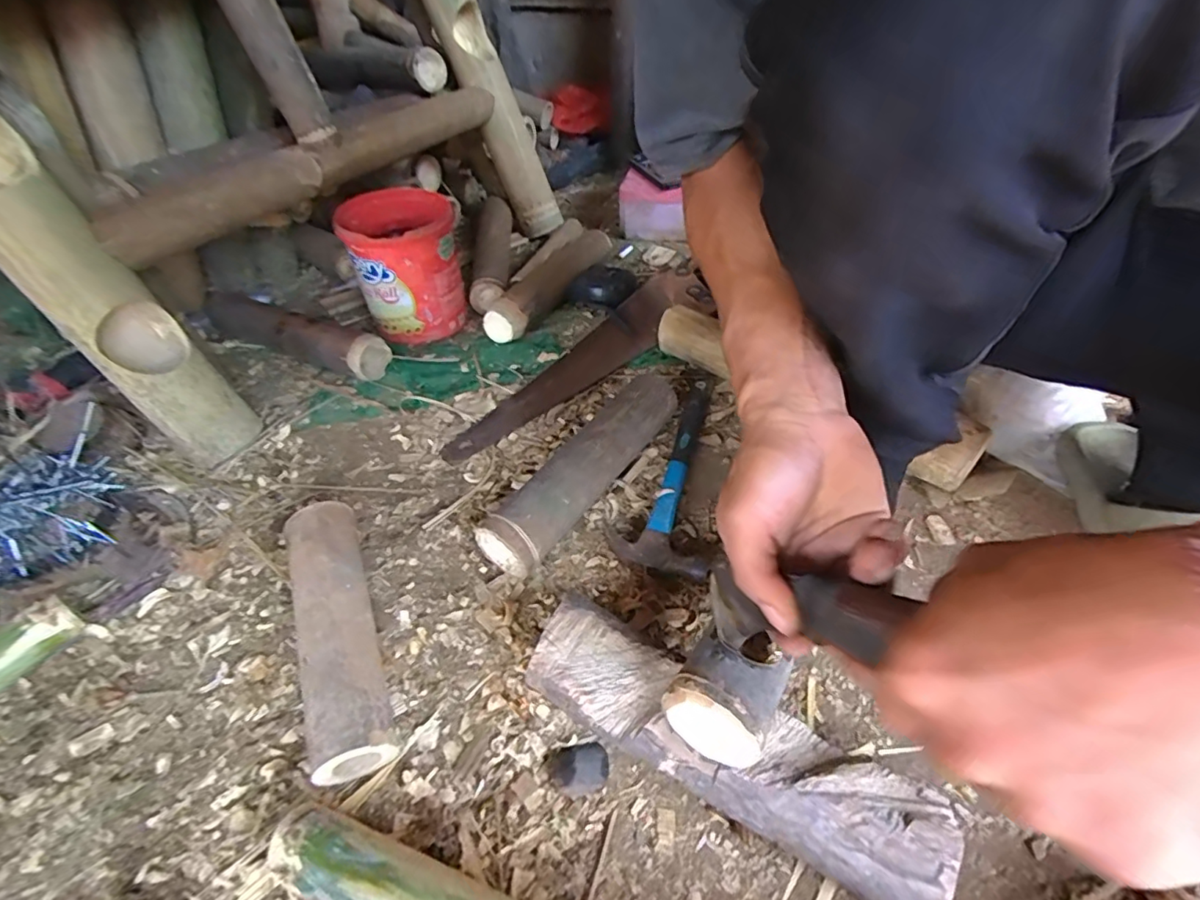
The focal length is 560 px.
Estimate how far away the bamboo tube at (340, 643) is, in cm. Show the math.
Edge pixels: (322, 502), (354, 781)
Physical size ~ 22.3 cm
Apparent size = sqrt((354 - 322)**2 + (781 - 502)**2) = 281 px
Distance = focal length * physical size / apparent size = 560 * 22.3 / 281 = 44.4 cm
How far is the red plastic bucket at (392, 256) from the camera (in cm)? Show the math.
Edge pixels: (401, 187), (401, 344)
Physical size ~ 21.2 cm
Apparent size = 344 - 187 = 157 px
Distance = focal length * physical size / apparent size = 560 * 21.2 / 157 = 75.6 cm
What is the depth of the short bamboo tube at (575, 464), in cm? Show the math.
Edge pixels: (669, 382), (490, 562)
Physical size ~ 25.1 cm
Apparent size = sqrt((669 - 490)**2 + (562 - 382)**2) = 254 px
Distance = focal length * physical size / apparent size = 560 * 25.1 / 254 = 55.3 cm
